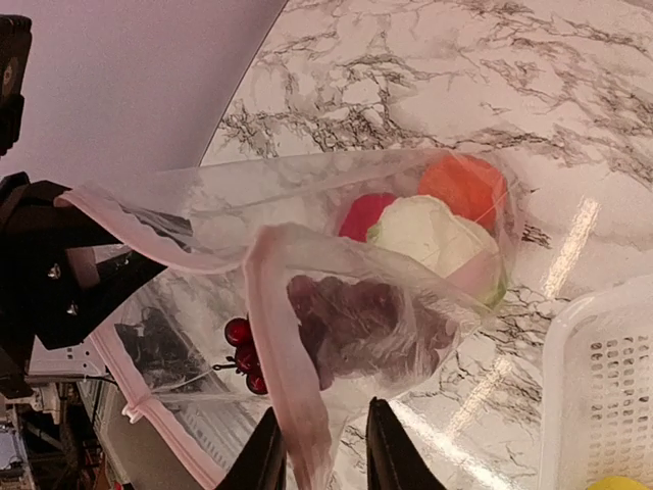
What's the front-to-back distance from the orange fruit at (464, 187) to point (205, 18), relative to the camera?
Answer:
about 23.8 cm
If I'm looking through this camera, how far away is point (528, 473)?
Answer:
about 24.6 cm
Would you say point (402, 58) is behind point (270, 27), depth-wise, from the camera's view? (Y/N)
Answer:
N
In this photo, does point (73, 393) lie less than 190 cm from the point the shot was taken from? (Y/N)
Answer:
Y
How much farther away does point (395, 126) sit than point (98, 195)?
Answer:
about 26.0 cm
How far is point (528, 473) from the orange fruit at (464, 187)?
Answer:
about 28.4 cm
